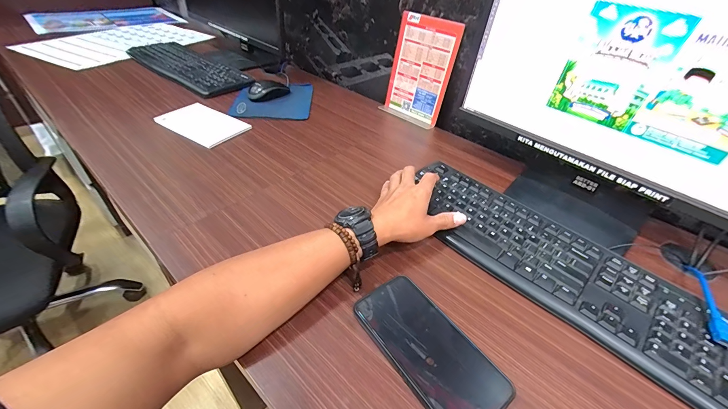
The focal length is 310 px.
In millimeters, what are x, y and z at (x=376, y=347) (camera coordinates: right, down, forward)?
(13, 149, 322)

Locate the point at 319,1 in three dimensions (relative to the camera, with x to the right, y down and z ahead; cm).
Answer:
(-12.2, -55.6, 84.2)

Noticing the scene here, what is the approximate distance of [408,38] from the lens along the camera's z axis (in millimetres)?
696

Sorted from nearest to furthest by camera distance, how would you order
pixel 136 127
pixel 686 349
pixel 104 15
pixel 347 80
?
pixel 686 349
pixel 136 127
pixel 347 80
pixel 104 15

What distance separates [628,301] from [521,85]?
1.118ft

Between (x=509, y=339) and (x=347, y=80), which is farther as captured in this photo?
(x=347, y=80)

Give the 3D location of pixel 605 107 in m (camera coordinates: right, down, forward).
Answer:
(0.337, -0.136, 0.431)

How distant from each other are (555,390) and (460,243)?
18.7cm

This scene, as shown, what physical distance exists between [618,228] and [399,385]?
0.431 metres

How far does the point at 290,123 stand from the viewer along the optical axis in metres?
0.687

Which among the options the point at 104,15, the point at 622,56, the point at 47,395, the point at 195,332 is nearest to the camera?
the point at 47,395

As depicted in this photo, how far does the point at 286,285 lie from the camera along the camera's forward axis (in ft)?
1.008

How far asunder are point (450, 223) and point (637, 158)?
0.908 ft

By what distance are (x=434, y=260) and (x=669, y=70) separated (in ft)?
1.202

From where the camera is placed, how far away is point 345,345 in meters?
0.321

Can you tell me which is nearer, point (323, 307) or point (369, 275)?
point (323, 307)

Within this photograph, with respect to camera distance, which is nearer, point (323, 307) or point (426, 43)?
point (323, 307)

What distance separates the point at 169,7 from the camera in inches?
56.86

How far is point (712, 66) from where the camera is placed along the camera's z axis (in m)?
0.350

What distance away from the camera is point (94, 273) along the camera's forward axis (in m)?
1.250

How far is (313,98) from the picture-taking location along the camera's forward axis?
0.784 meters

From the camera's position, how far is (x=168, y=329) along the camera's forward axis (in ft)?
0.849

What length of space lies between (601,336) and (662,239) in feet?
0.847
